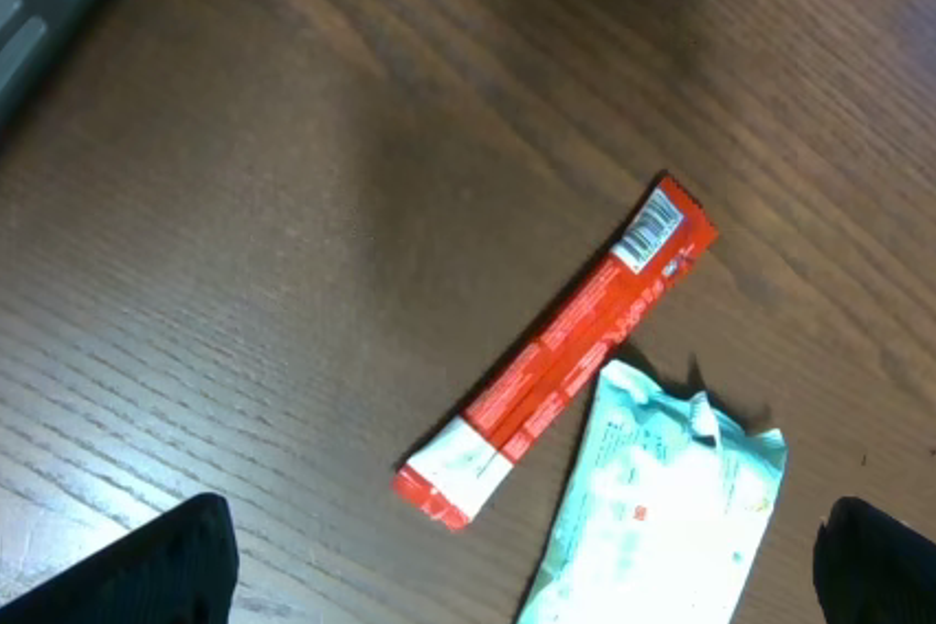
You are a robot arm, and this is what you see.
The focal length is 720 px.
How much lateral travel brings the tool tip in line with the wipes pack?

5.6 centimeters to the right

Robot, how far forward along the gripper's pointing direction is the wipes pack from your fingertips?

12.9 centimeters

